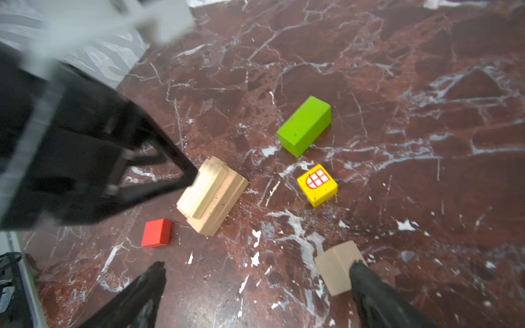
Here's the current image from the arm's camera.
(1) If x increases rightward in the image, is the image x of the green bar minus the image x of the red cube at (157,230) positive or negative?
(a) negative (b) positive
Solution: b
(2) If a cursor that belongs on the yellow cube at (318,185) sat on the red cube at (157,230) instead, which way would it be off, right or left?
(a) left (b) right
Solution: a
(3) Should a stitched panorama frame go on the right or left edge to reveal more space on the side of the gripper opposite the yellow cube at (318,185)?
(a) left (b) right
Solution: a
